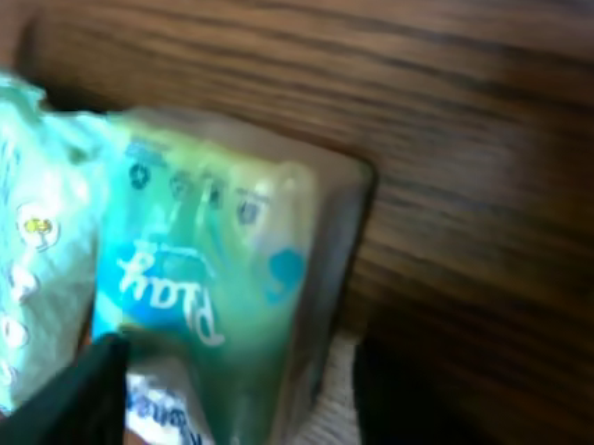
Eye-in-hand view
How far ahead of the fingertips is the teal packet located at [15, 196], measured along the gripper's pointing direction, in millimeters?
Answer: 27 millimeters
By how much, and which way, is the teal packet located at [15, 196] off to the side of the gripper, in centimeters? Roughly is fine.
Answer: left: 6 centimeters
